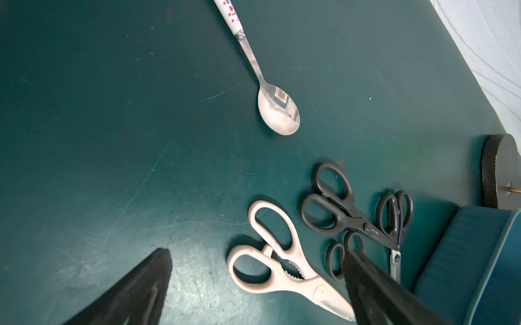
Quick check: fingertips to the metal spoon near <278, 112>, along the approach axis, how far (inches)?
About 4.2 inches
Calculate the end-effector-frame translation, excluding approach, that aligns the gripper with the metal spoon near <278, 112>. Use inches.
0.7 inches right, 1.9 inches up
